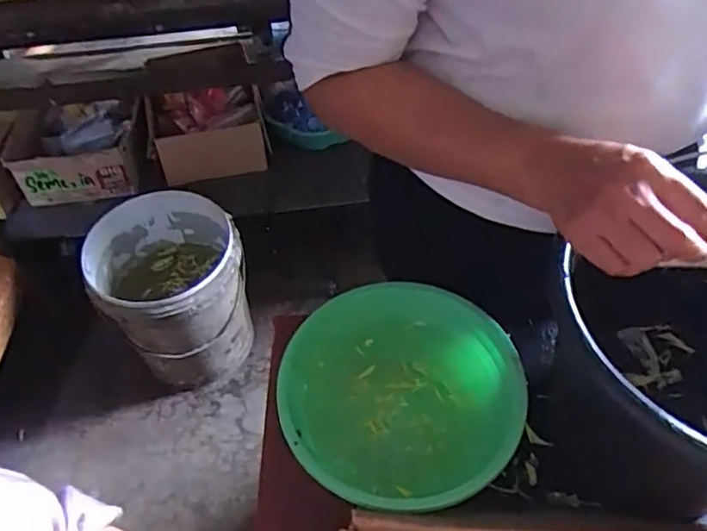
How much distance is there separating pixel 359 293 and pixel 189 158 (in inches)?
33.50

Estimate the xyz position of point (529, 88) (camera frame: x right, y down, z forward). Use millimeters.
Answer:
(141, -142, 494)

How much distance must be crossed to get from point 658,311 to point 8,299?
119.3 centimetres

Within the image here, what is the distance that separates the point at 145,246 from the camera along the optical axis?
1405 millimetres

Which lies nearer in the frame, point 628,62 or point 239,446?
point 628,62

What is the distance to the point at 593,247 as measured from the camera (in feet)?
1.338

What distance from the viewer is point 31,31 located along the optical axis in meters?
1.056

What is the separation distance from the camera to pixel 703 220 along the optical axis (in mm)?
379

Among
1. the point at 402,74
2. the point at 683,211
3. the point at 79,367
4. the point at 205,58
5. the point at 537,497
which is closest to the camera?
the point at 683,211

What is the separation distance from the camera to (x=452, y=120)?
51.9 cm

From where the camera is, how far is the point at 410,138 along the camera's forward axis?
53.5 cm

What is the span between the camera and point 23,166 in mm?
1294

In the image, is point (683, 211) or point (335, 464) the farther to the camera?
point (335, 464)

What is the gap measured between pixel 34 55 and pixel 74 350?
1031 millimetres

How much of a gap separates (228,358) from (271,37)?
0.687 meters

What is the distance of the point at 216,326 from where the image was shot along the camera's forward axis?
4.168 feet

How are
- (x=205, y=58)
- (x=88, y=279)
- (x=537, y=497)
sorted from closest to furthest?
(x=537, y=497) < (x=88, y=279) < (x=205, y=58)

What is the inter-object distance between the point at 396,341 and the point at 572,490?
0.225m

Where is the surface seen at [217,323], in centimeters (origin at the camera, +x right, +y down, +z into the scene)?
(-28.1, 12.0, 126.9)

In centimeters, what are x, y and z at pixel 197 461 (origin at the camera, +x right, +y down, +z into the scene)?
(-34.4, 43.2, 135.7)

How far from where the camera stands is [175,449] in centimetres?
137.0

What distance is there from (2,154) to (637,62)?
126.8 cm

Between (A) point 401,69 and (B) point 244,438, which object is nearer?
(A) point 401,69
